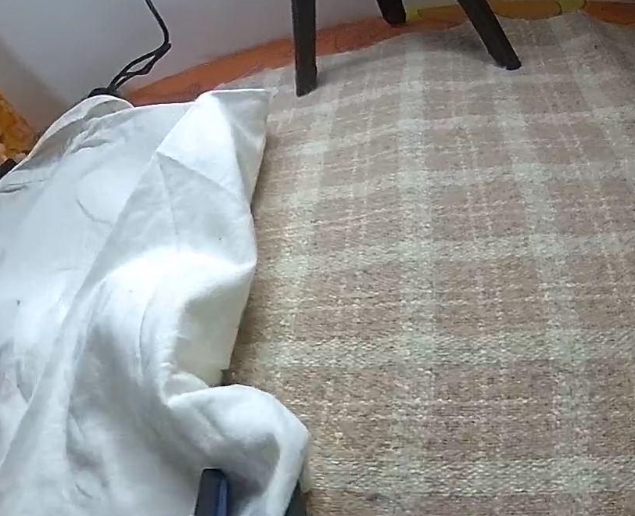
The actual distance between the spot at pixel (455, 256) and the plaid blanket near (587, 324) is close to 5.1 cm.
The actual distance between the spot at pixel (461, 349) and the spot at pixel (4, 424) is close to 18.3 cm.
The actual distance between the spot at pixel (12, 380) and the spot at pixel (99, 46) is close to 33.5 cm.
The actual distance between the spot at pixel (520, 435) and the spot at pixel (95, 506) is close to 12.8 cm.
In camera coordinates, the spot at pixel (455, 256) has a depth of 16.1 cm.
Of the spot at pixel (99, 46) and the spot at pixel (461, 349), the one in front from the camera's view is the spot at pixel (461, 349).
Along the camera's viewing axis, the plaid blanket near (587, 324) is 12.9 cm out.
